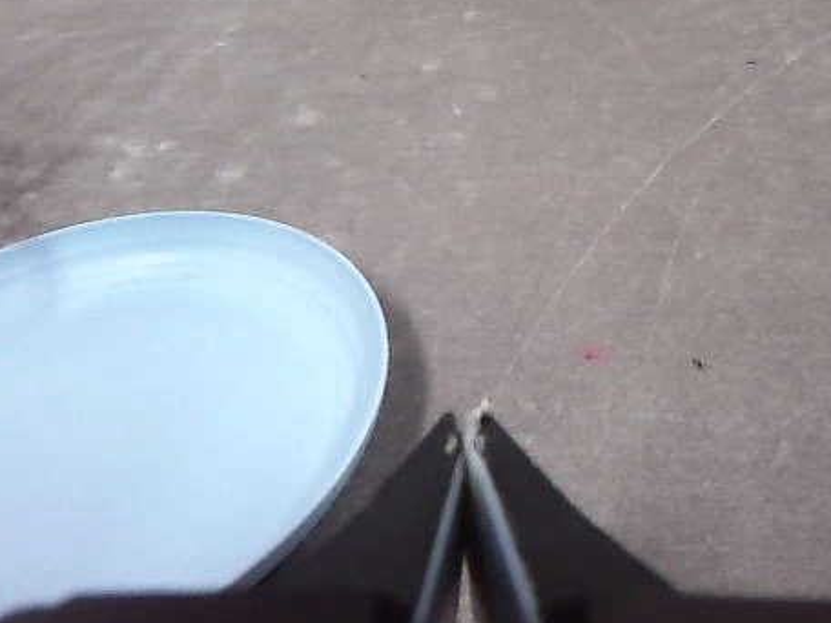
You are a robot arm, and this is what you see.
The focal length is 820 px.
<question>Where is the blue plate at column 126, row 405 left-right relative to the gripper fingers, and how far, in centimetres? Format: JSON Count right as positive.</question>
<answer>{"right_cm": -11.9}</answer>
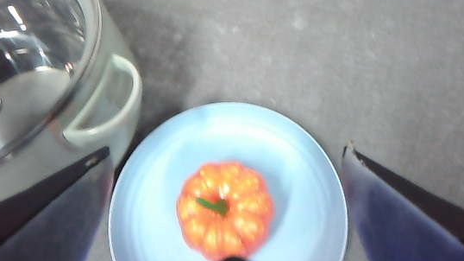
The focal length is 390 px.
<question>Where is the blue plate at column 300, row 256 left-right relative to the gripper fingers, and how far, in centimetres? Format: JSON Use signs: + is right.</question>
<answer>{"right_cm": 6.1}</answer>
